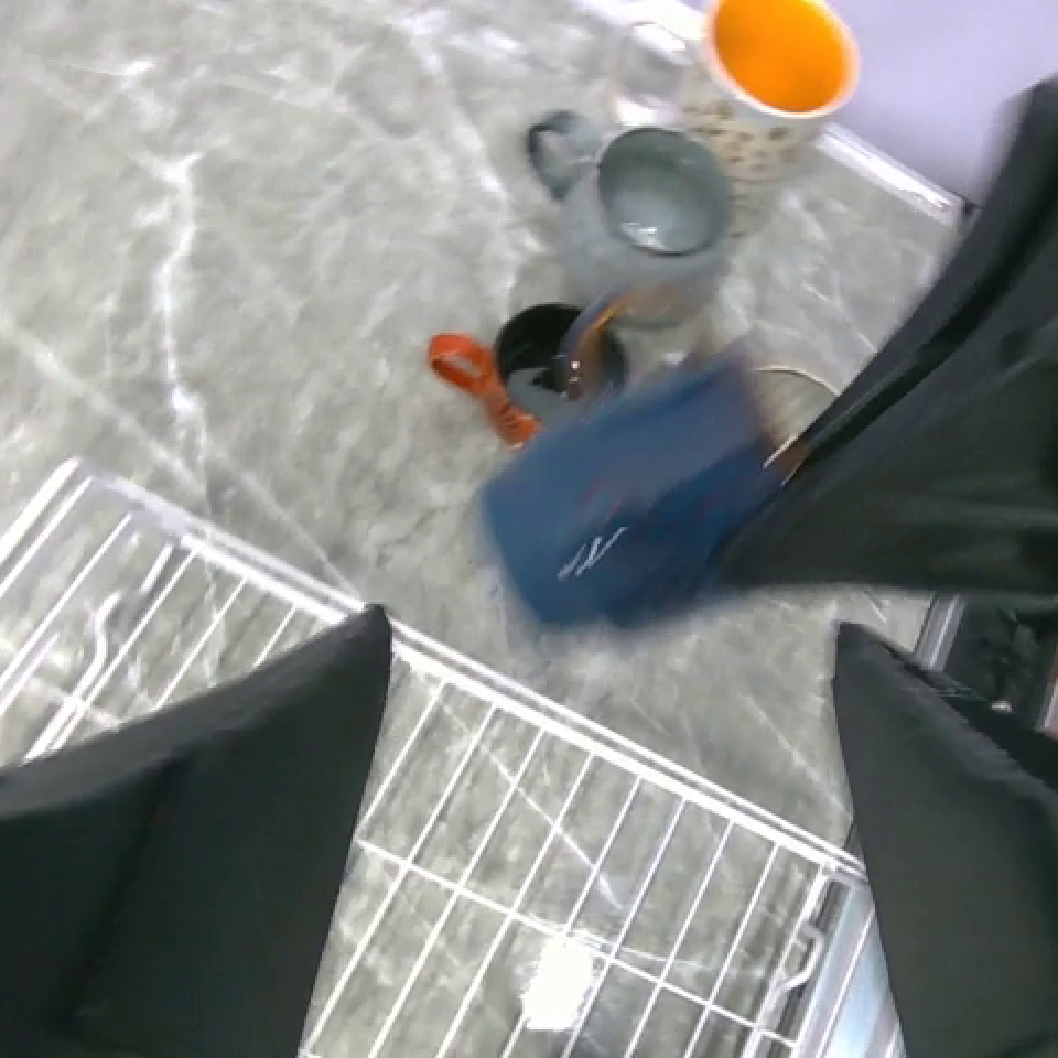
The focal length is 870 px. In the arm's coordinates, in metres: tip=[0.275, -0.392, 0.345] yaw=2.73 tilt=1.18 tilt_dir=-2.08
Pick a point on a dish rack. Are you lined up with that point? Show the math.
Dish rack: at (563, 893)
Going straight down, the gripper lands at: (482, 738)
Error right in the picture ≈ 0.047 m
Error up in the picture ≈ -0.077 m
Picture right, in the arm's axes = (cos(yaw), sin(yaw)) = (cos(2.73), sin(2.73)) = (-0.916, 0.400)
Picture up, in the arm's axes = (-sin(yaw), cos(yaw)) = (-0.400, -0.916)
Move = error right * picture right + error up * picture up = 0.047 * (-0.916, 0.400) + (-0.077) * (-0.400, -0.916) = (-0.012, 0.089) m
Goal = tip + move = (0.275, -0.392) + (-0.012, 0.089) = (0.263, -0.303) m
Length of the move = sqrt((-0.012)^2 + 0.089^2) = 0.090 m
Lined up (within 0.02 m)? 0.090 >= 0.02, so no
